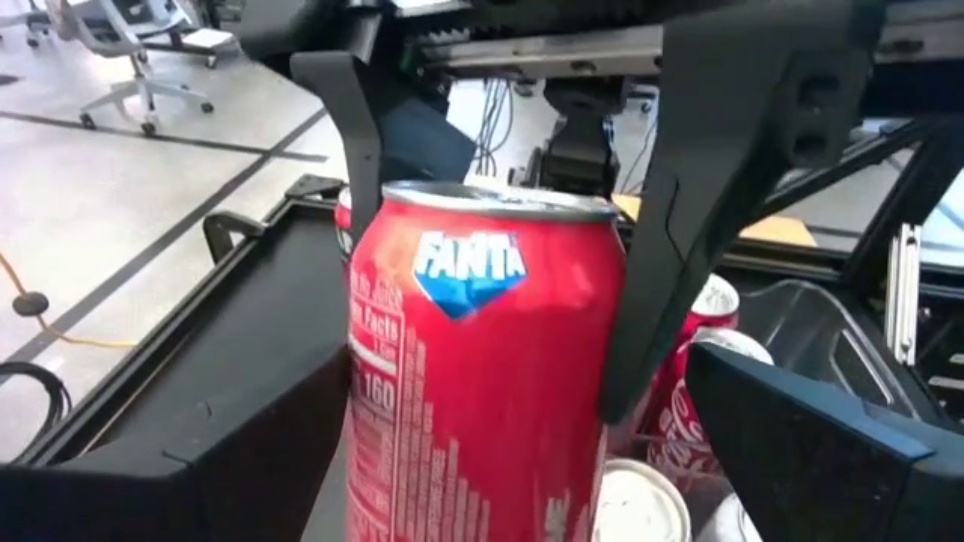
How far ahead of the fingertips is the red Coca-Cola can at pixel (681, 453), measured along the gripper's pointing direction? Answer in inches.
7.0in ahead.
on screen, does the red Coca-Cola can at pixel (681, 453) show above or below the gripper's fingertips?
In the camera image, the red Coca-Cola can at pixel (681, 453) is below the gripper's fingertips.
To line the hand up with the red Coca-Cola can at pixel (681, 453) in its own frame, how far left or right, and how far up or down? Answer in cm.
Move the gripper 12.5cm right and 17.6cm down.
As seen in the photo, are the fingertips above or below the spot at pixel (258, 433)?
The fingertips appear above the spot at pixel (258, 433) in the photo.
